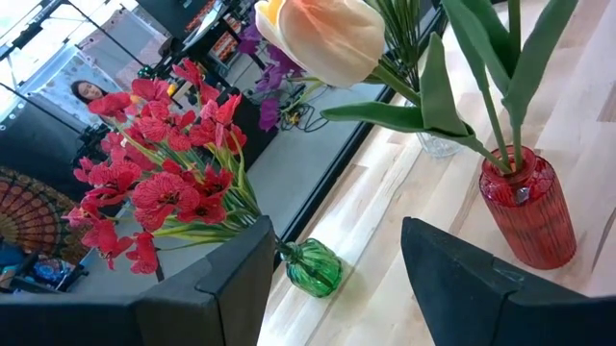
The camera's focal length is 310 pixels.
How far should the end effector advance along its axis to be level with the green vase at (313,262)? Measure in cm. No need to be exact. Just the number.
25
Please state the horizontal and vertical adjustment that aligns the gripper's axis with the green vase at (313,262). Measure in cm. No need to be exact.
left: 1, then down: 19
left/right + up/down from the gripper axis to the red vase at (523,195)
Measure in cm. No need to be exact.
right: 15, then down: 4
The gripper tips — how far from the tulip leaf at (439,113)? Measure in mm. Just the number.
86
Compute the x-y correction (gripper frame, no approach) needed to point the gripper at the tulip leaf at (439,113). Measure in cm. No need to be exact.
right: 5, then up: 3
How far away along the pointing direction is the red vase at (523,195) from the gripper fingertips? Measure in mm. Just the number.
112
